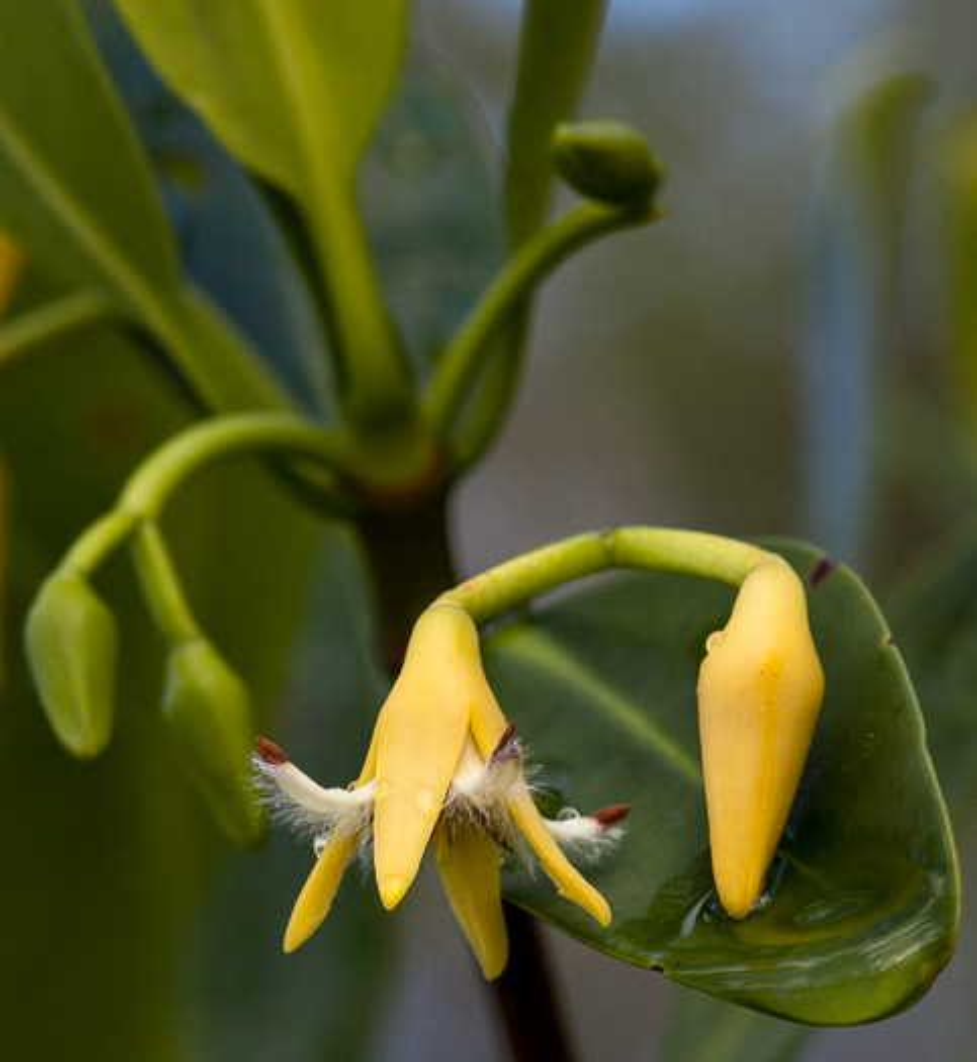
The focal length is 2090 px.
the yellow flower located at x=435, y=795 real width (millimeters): 18
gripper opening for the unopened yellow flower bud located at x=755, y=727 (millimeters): 6
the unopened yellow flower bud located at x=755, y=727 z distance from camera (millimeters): 106
